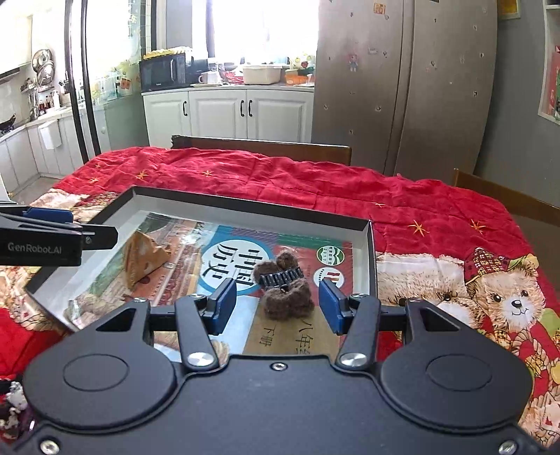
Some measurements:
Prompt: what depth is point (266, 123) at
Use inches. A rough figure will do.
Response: About 64 inches from the camera.

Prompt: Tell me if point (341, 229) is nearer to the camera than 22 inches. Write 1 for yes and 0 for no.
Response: 1

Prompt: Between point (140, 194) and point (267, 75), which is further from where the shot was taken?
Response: Point (267, 75), I'd say.

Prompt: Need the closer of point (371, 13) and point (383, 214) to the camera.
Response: Looks like point (383, 214).

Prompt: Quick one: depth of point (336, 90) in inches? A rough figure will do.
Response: That's 43 inches.

